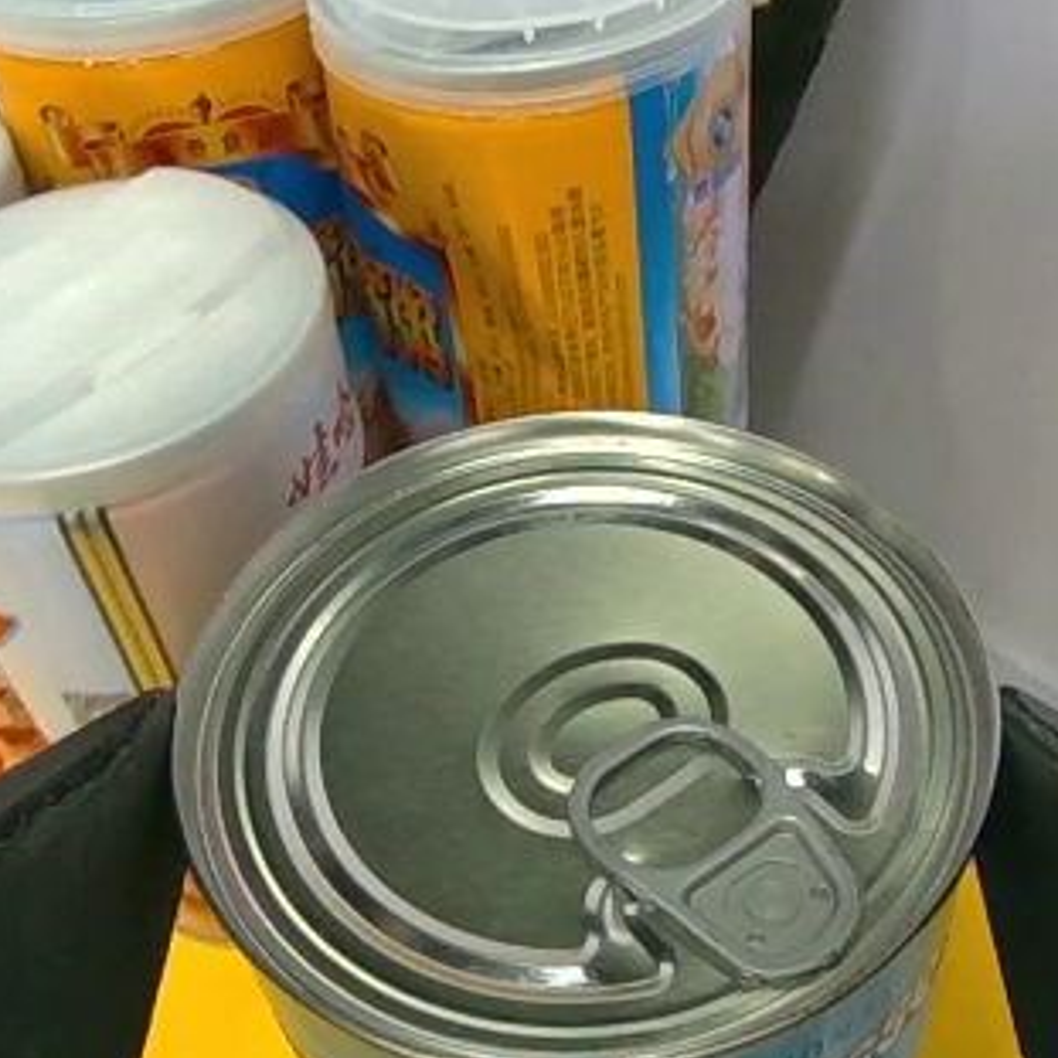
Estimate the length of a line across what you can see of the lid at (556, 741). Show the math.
Real size ≈ 7.4 cm
Edges: (178, 741), (995, 741)
Apparent size = 995 - 178 = 817 px
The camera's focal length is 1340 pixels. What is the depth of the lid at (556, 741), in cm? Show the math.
Distance from the camera = focal length * real size / apparent size = 1340 * 7.4 / 817 = 12.1 cm
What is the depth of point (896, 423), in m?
0.688
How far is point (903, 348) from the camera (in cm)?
65.6
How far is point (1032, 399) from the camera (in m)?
0.611
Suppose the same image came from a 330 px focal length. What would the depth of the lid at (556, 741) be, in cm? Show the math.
Distance from the camera = focal length * real size / apparent size = 330 * 7.4 / 817 = 3.0 cm
